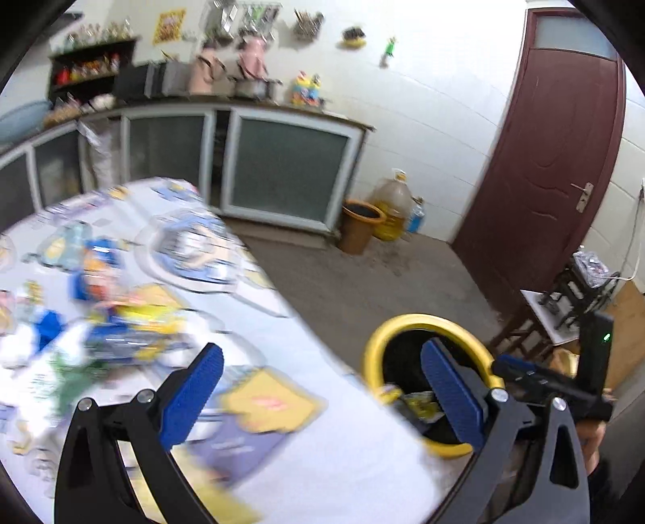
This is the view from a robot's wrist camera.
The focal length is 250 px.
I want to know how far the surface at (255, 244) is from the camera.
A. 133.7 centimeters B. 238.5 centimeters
A. 133.7 centimeters
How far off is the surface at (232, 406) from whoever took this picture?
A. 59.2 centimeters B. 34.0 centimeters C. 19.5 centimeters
C. 19.5 centimeters
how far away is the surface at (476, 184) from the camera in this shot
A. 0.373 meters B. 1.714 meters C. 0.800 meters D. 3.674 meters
B. 1.714 meters
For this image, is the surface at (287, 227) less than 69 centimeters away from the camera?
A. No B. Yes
A. No
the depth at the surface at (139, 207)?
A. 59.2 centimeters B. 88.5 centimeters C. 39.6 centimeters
C. 39.6 centimeters
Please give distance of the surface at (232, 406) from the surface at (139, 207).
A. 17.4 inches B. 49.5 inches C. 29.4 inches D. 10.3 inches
A. 17.4 inches
